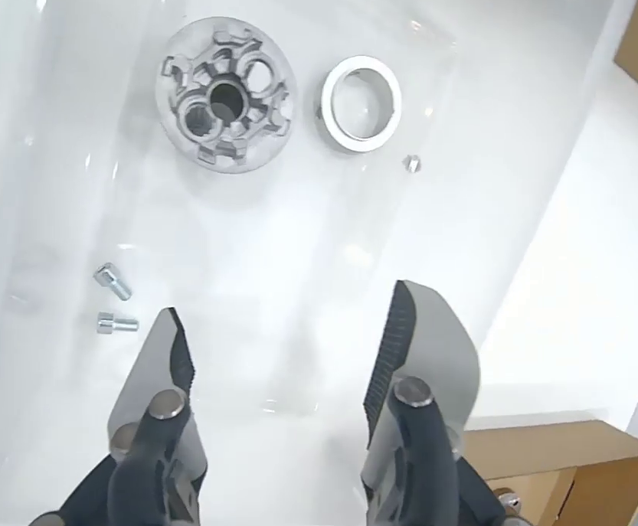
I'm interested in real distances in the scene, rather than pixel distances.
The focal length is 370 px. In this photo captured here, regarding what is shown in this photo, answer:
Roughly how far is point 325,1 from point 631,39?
0.679 ft

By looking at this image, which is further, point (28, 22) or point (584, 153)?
point (584, 153)

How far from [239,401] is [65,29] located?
0.748 ft

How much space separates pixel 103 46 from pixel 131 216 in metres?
0.084

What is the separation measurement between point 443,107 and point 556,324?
0.709 ft

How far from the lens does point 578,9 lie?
16.1 cm

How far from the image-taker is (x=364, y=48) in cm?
22.1

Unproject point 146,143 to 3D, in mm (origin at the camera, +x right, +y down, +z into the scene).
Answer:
(-92, -62, 193)

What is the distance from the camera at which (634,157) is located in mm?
318

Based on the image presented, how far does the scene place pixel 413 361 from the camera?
3.58 inches

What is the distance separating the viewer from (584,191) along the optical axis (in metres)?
0.306

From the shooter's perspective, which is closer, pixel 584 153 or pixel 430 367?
pixel 430 367

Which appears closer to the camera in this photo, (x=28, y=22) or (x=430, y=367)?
(x=430, y=367)

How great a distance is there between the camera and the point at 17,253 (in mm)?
182

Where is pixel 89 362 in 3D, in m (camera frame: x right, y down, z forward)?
(-0.134, 0.059, 0.204)

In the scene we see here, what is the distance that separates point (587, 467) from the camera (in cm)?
36.3

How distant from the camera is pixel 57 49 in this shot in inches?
6.78

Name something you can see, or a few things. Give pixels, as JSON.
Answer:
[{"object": "grey metal hub", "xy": [226, 98]}, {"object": "white ring", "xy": [361, 104]}]
